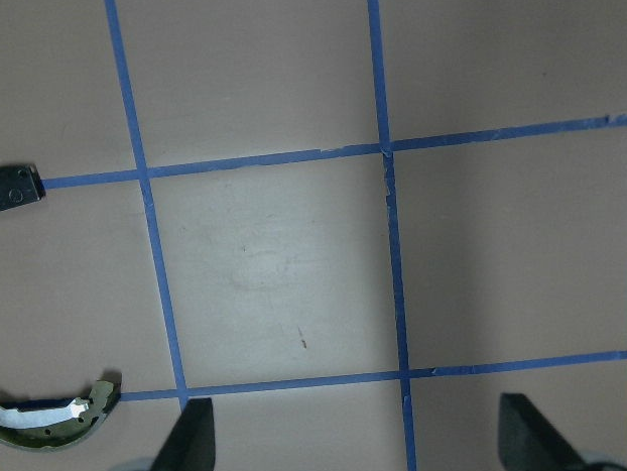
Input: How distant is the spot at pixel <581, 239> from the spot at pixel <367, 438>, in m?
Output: ~0.304 meters
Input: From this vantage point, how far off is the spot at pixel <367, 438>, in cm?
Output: Depth: 51.2 centimeters.
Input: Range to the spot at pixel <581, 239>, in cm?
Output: It's 45.7 centimeters away.
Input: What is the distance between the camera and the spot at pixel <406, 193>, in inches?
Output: Roughly 17.9 inches.
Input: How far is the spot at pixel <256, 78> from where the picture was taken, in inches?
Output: Estimated at 17.3 inches.
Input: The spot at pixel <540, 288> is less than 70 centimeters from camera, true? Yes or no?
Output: yes
